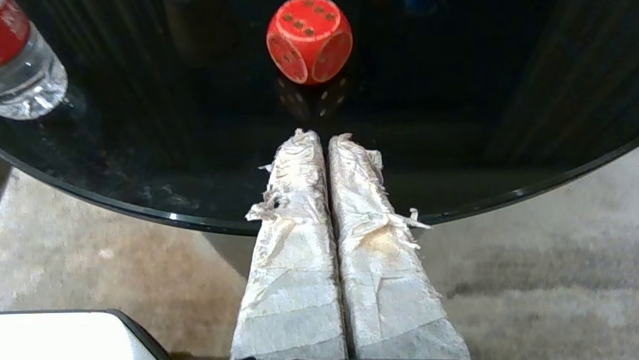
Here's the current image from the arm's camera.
(1) What's the spatial distance between point 71,179 and the red die seen at 310,38 in inches? Reply in plain English.
Solution: The distance is about 8.1 inches.
(2) Could you estimate how far the red die seen at 310,38 is from the camera in inches? Reply in plain English.
Solution: Its depth is about 12.4 inches.
(3) Distance from point 119,54 to the round black bench seen at 531,133 in inches? Reply in plain English.
Solution: That's roughly 13.6 inches.
